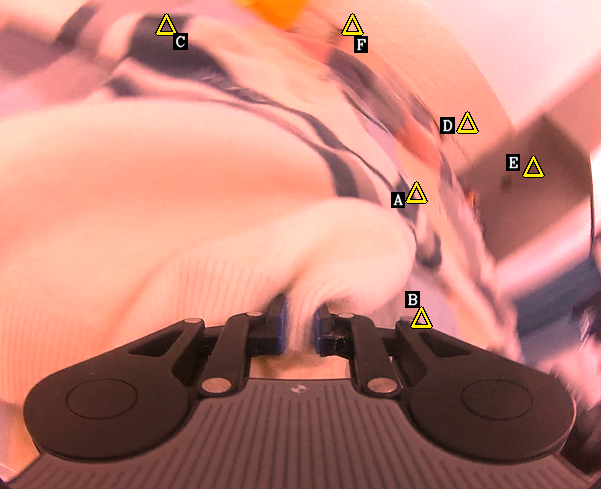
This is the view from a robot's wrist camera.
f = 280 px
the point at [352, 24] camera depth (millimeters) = 857
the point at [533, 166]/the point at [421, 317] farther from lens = point at [533, 166]
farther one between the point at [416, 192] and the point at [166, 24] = point at [416, 192]
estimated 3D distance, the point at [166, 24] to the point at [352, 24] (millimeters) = 860
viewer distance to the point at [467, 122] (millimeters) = 1125
